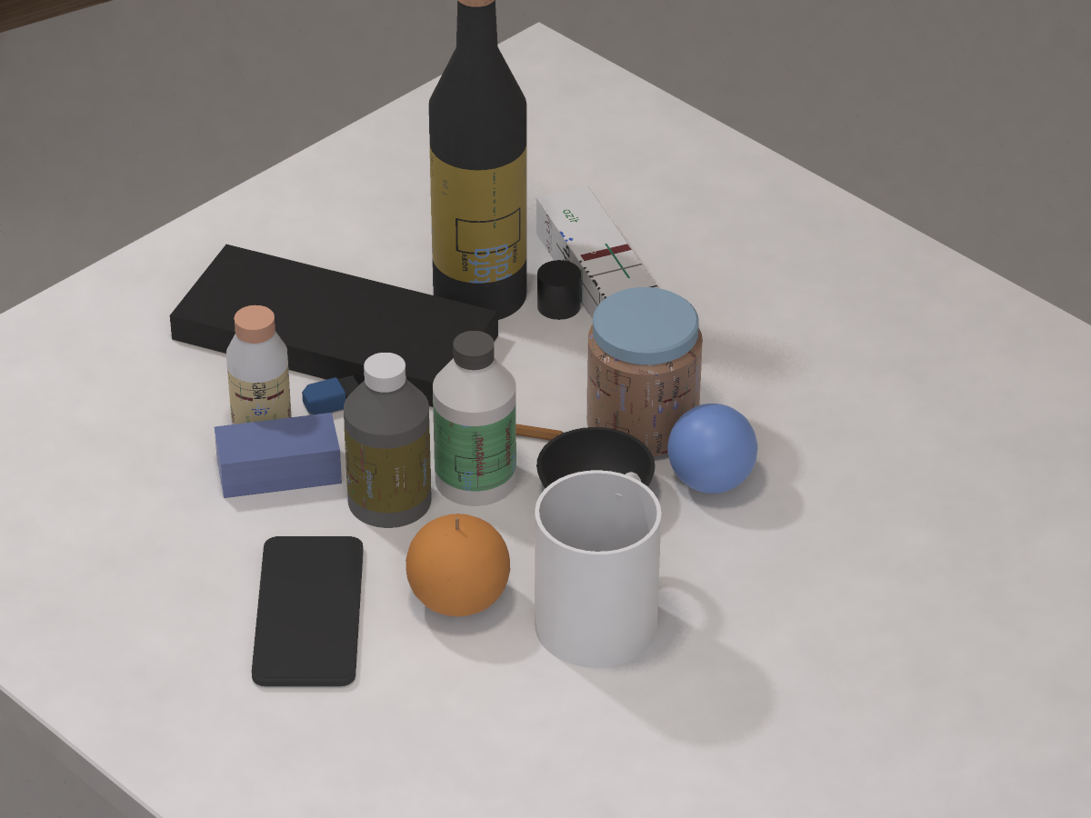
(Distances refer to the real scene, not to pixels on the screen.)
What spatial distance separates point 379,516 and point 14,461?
11.47 inches

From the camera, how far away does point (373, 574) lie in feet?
7.521

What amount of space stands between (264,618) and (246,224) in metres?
0.486

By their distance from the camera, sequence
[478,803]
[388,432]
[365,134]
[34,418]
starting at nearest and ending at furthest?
[478,803] < [388,432] < [34,418] < [365,134]

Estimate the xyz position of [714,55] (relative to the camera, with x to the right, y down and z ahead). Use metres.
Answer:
(0.218, -0.457, 4.061)

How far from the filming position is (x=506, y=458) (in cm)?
233.6

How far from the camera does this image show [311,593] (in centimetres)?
226.5

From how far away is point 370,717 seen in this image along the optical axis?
85.85 inches

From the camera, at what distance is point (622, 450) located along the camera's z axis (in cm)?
237.4

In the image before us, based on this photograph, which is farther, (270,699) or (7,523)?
(7,523)

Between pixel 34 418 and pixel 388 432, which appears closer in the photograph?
pixel 388 432

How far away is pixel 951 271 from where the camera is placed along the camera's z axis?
2.576m

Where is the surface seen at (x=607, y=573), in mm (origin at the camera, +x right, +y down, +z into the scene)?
(43, 114, 2162)

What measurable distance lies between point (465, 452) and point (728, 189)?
0.462 m

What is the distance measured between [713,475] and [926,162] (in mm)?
1634

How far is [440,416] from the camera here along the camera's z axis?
2311 millimetres

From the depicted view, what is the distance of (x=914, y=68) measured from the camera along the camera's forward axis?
4040mm
